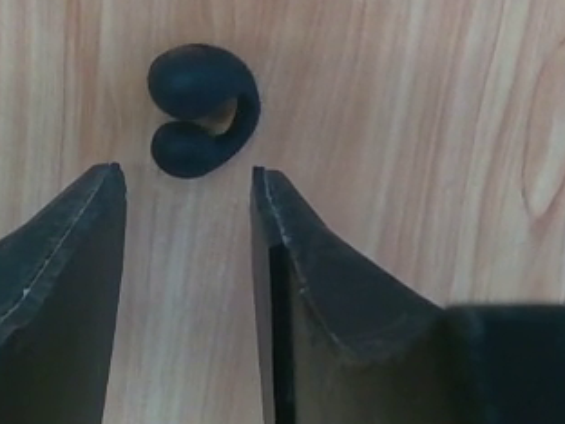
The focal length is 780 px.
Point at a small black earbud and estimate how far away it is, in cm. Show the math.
Pixel: (198, 75)
Edge pixels: (201, 43), (207, 172)
Size in the image = √((207 - 201)² + (172 - 43)²) = 129 px
Physical size ≈ 2.7 cm
Depth = focal length × physical size / size in the image = 780 × 2.7 / 129 = 16.3 cm
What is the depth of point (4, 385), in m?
0.072
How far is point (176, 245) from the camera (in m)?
0.171
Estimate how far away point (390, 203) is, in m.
0.177
